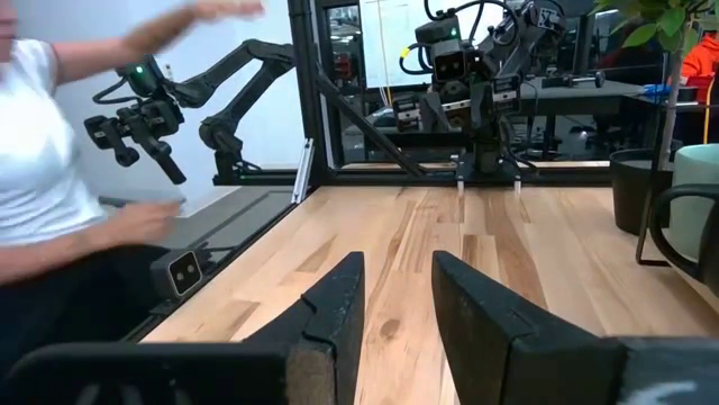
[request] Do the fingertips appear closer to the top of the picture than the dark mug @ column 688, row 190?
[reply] No.
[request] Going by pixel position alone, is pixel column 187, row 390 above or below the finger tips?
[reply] Pixel column 187, row 390 appears below the finger tips in the shot.
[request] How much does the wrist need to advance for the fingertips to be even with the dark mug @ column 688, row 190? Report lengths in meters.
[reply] 0.188 m or so.
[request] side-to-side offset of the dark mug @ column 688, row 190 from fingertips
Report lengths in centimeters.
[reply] That's 25.8 cm right.
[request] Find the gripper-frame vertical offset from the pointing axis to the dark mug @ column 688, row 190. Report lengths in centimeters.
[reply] Go 3.8 cm down.
